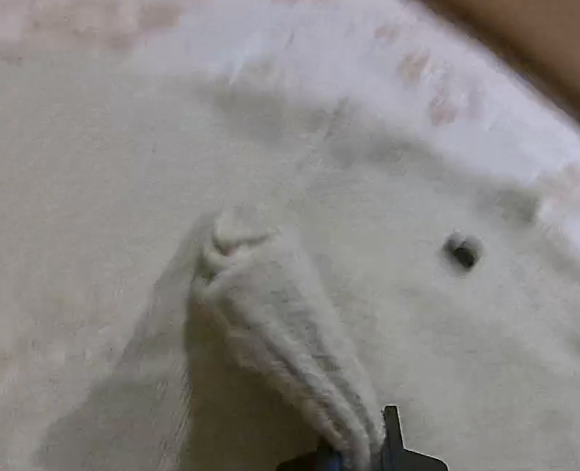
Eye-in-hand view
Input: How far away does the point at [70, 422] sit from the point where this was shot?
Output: about 112 mm
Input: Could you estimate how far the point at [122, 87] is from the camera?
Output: about 212 mm
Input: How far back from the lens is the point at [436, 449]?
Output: about 143 mm
